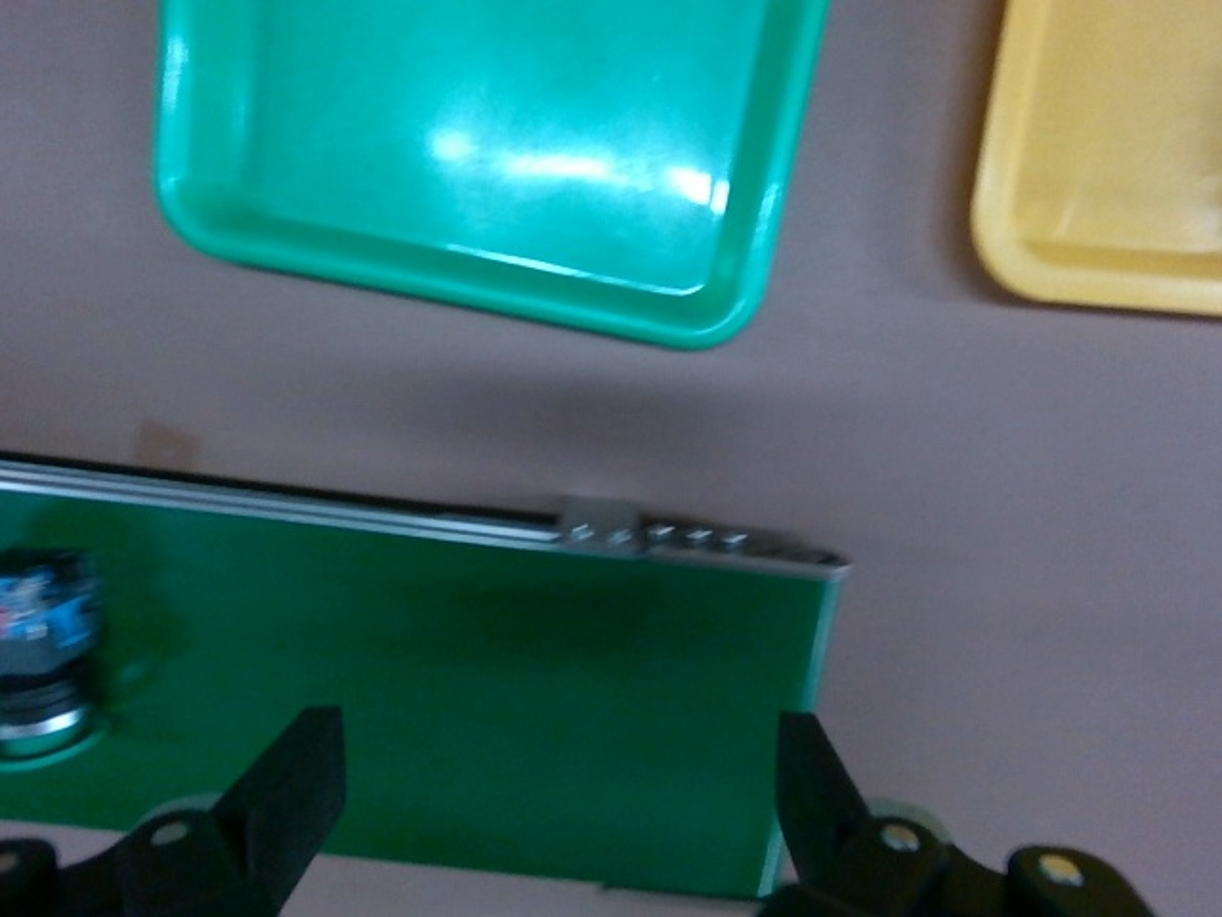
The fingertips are 191 mm off the work surface.
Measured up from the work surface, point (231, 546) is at 70 mm.
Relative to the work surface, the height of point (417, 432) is 0 mm.
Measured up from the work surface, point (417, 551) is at 70 mm.
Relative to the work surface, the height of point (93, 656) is 71 mm.
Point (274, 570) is 70 mm above the work surface.
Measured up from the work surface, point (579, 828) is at 71 mm.
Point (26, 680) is 91 mm above the work surface.
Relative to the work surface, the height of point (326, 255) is 21 mm.
